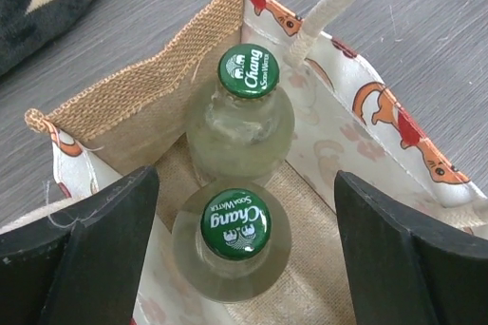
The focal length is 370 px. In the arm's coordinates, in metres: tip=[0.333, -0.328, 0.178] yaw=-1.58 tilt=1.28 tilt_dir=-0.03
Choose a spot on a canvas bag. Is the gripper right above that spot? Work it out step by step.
Canvas bag: at (355, 124)
Where the gripper would land: (233, 233)
Offset right in the image ≈ 0.064 m
Offset up in the image ≈ 0.044 m
Image right, in the arm's axes = (cos(yaw), sin(yaw)) = (cos(-1.58), sin(-1.58)) = (-0.009, -1.000)
Image up, in the arm's axes = (-sin(yaw), cos(yaw)) = (1.000, -0.009)
Move = offset right × image right + offset up × image up = 0.064 × (-0.009, -1.000) + 0.044 × (1.000, -0.009) = (0.043, -0.064) m
Target = tip + move = (0.333, -0.328) + (0.043, -0.064) = (0.376, -0.392) m
Distance to move = √(0.043² + (-0.064)²) = 0.077 m
Lined up (within 0.02 m)? 0.077 ≥ 0.02, so no
